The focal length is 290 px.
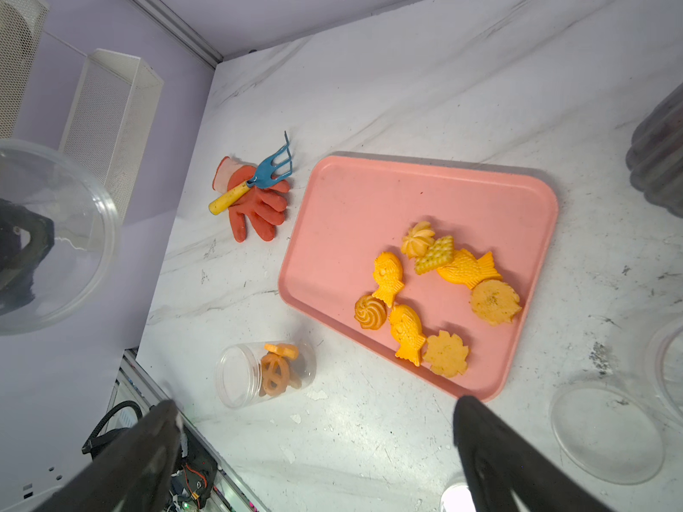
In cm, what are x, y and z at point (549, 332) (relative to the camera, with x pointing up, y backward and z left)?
(-6.5, -28.9, -19.1)

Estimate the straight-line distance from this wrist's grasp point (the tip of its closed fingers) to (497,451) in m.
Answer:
0.05

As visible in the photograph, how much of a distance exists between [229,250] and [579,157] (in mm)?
510

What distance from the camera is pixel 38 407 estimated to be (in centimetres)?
56.3

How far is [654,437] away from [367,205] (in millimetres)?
321

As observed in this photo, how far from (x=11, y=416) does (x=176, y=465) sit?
1.282 ft

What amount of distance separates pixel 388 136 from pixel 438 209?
12.5cm

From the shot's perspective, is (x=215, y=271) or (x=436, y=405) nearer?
(x=436, y=405)

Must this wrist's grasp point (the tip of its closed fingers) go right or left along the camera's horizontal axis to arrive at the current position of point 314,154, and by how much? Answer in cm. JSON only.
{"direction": "left", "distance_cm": 3.7}

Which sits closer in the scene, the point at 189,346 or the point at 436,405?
the point at 436,405

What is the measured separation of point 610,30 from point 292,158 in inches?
15.61

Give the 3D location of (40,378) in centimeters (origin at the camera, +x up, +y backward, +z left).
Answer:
(-24.3, -55.5, 64.2)

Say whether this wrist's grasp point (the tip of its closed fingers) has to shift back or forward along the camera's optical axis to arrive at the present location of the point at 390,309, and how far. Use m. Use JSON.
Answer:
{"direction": "forward", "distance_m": 0.265}

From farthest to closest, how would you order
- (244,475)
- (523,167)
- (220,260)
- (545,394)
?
(220,260), (244,475), (523,167), (545,394)

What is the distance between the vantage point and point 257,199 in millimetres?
492

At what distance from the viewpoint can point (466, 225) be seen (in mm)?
335

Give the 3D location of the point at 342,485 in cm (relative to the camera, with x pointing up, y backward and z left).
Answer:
(-26.1, -35.9, 0.0)

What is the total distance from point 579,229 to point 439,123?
18.4 cm

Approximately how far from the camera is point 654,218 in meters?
0.27

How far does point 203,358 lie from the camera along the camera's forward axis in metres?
0.53

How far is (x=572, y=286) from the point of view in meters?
0.29

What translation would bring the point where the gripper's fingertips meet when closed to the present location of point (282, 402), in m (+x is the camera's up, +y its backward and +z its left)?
(-0.152, -0.325, 0.080)

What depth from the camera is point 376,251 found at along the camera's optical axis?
1.257 ft

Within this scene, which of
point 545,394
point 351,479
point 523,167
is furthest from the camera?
point 351,479

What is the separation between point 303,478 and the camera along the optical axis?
0.39m

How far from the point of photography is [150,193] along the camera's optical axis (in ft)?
2.11
